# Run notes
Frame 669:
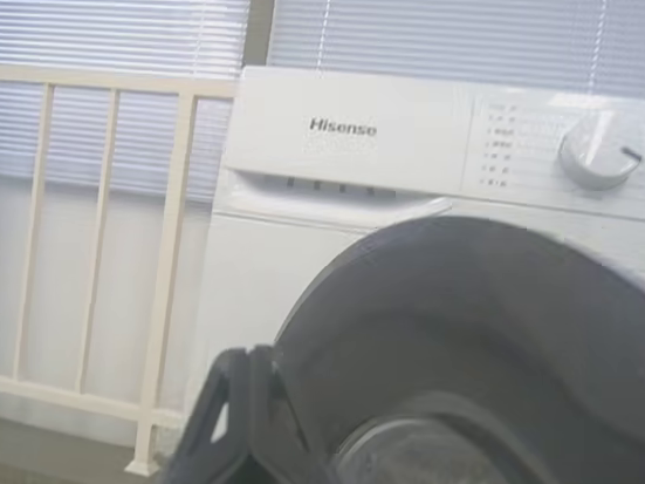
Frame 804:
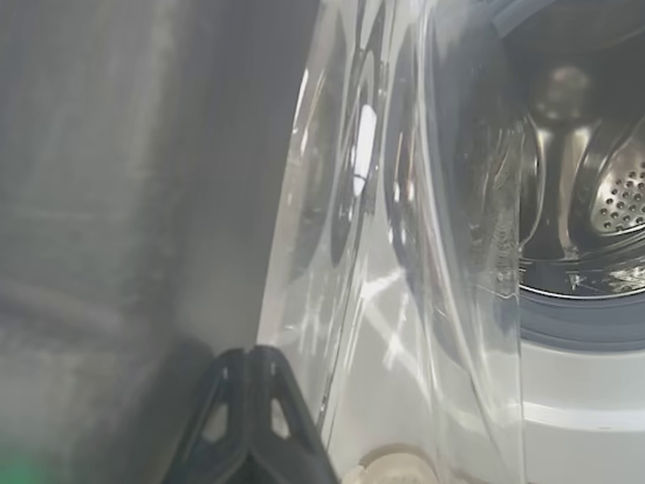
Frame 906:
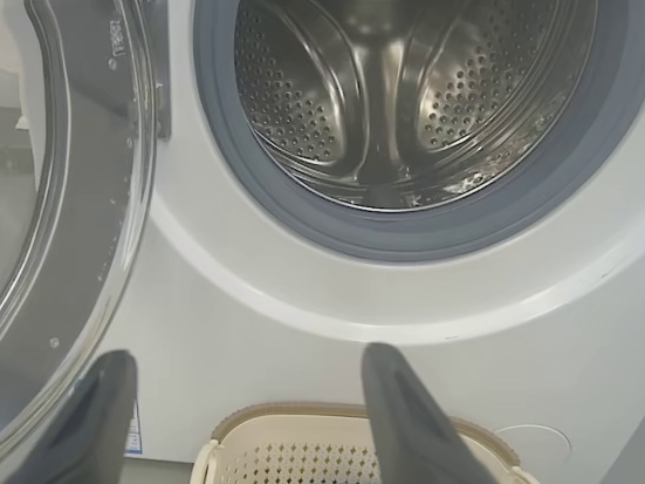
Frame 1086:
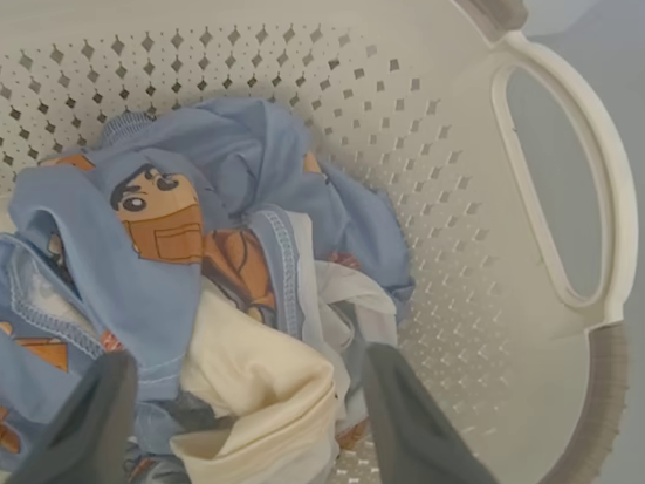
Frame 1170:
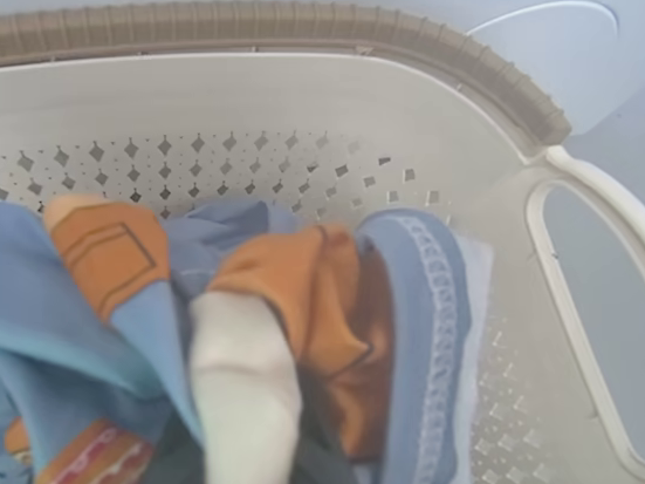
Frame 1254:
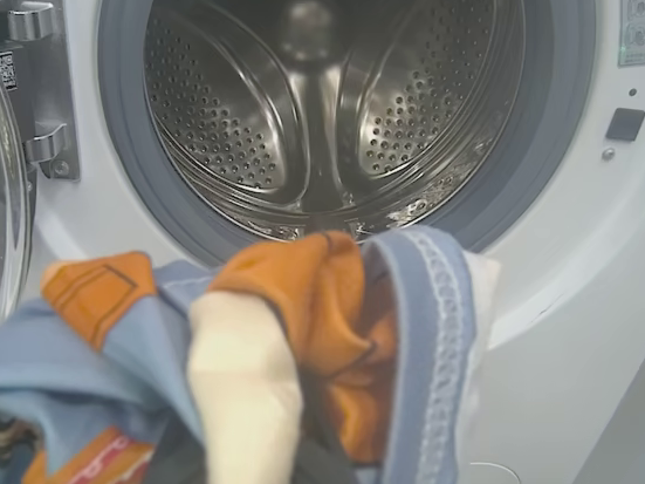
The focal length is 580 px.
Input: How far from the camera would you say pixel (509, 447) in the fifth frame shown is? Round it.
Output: approximately 20 cm
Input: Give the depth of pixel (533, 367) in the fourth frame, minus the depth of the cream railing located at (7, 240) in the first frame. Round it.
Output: -106 cm
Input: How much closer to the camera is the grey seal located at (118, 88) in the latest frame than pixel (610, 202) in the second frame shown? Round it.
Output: 15 cm
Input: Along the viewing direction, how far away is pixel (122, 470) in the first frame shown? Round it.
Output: approximately 124 cm
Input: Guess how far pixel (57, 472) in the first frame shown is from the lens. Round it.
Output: approximately 119 cm
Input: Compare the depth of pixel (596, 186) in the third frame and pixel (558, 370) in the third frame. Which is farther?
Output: pixel (558, 370) in the third frame
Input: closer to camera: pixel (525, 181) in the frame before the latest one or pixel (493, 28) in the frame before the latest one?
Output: pixel (525, 181) in the frame before the latest one
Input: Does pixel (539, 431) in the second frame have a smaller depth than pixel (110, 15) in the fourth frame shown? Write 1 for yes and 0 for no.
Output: 0
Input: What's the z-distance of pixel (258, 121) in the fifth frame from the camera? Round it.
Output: approximately 19 cm
